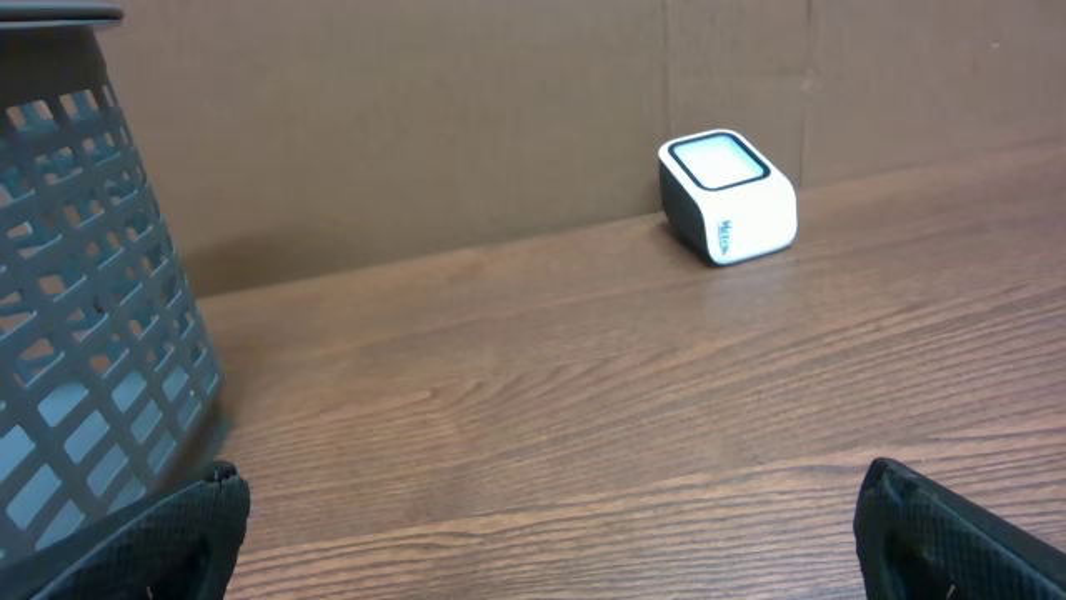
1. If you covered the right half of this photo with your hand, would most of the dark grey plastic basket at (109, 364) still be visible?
yes
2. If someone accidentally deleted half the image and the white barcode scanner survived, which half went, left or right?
left
